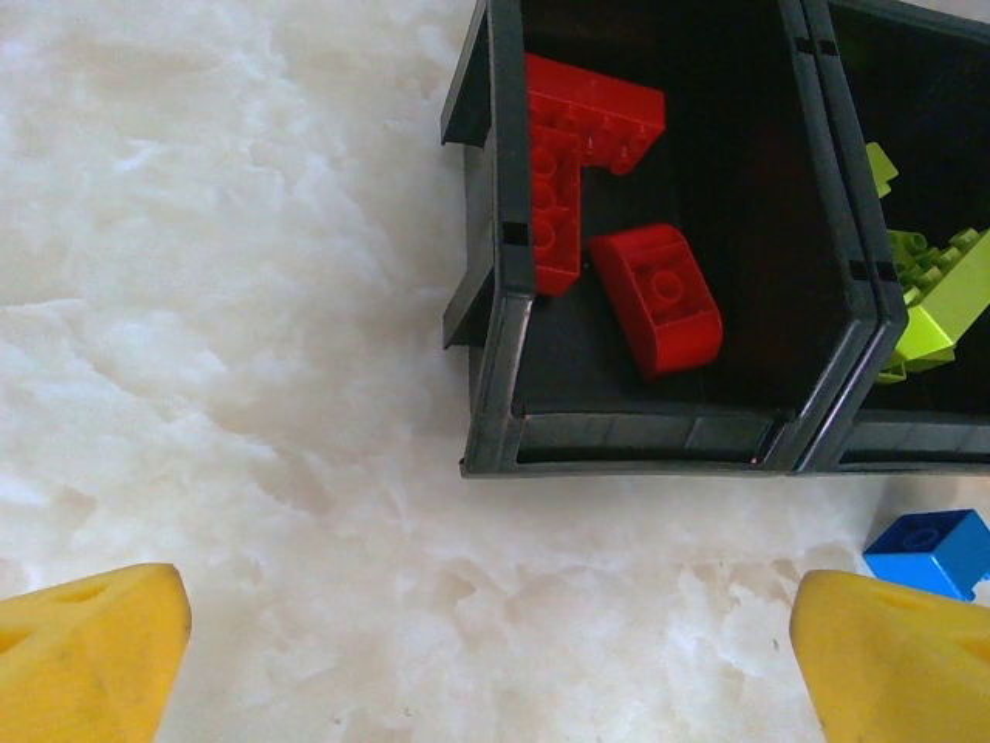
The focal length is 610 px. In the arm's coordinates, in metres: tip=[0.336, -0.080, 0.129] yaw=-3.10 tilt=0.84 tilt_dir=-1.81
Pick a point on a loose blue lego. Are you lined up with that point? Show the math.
Loose blue lego: pixel (928, 550)
Where the gripper would land if lowered vertically: (382, 596)
Gap right in the picture ≈ 0.197 m
Gap up in the picture ≈ 0.018 m
Picture right, in the arm's axes = (cos(yaw), sin(yaw)) = (cos(-3.10), sin(-3.10)) = (-0.999, -0.042)
Picture up, in the arm's axes = (-sin(yaw), cos(yaw)) = (0.042, -0.999)
Move = gap right × picture right + gap up × picture up = 0.197 × (-0.999, -0.042) + 0.018 × (0.042, -0.999) = (-0.196, -0.026) m
New position = tip + move = (0.336, -0.080) + (-0.196, -0.026) = (0.140, -0.106) m
Length of the move = √((-0.196)² + (-0.026)²) = 0.198 m
Lined up (within 0.02 m)? 0.198 ≥ 0.02, so no
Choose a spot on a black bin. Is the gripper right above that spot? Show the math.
Black bin: pixel (495, 311)
Where the gripper would land if lowered vertically: (382, 596)
Gap right in the picture ≈ 0.014 m
Gap up in the picture ≈ 0.070 m
Picture right, in the arm's axes = (cos(yaw), sin(yaw)) = (cos(-3.10), sin(-3.10)) = (-0.999, -0.042)
Picture up, in the arm's axes = (-sin(yaw), cos(yaw)) = (0.042, -0.999)
Move = gap right × picture right + gap up × picture up = 0.014 × (-0.999, -0.042) + 0.070 × (0.042, -0.999) = (-0.011, -0.071) m
New position = tip + move = (0.336, -0.080) + (-0.011, -0.071) = (0.325, -0.151) m
Length of the move = √((-0.011)² + (-0.071)²) = 0.072 m
Lined up (within 0.02 m)? 0.072 ≥ 0.02, so no
